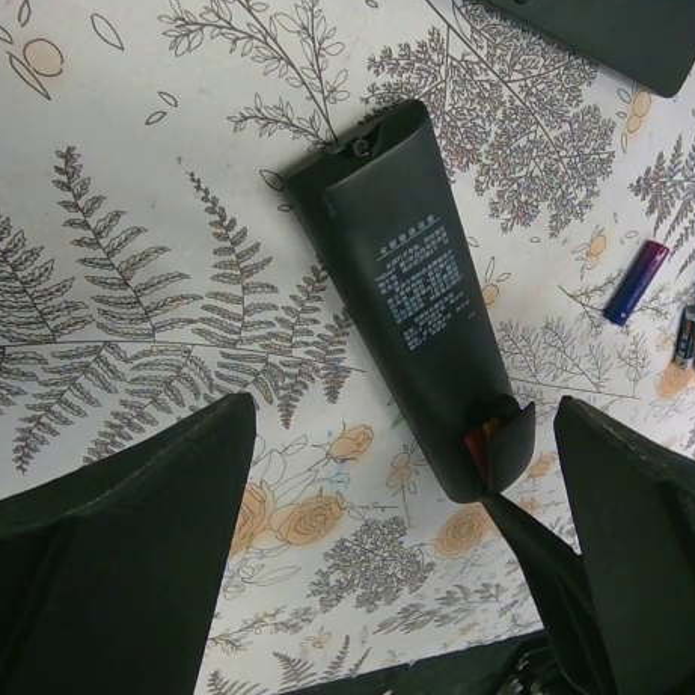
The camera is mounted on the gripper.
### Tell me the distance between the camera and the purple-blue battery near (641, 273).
27.8 cm

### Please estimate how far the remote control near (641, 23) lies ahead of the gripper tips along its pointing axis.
12.2 cm

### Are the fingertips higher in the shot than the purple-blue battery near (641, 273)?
no

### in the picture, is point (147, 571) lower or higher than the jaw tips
lower

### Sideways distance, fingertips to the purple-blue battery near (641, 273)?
11.0 cm right

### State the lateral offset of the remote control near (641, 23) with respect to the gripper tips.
7.7 cm right

